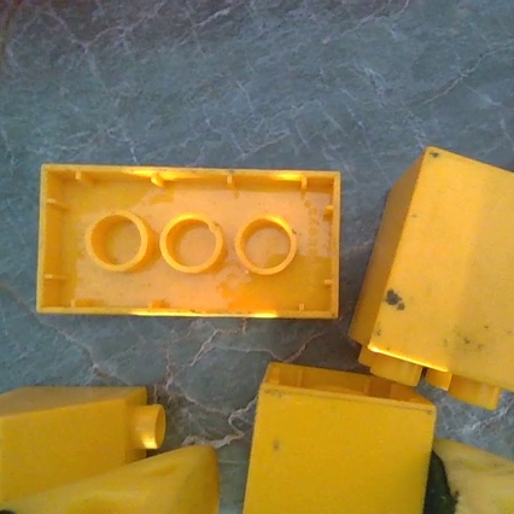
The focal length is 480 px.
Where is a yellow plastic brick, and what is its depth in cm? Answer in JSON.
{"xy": [334, 507], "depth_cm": 8.3}
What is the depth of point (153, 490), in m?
0.072
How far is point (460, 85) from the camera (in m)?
0.118
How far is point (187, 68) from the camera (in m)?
0.115
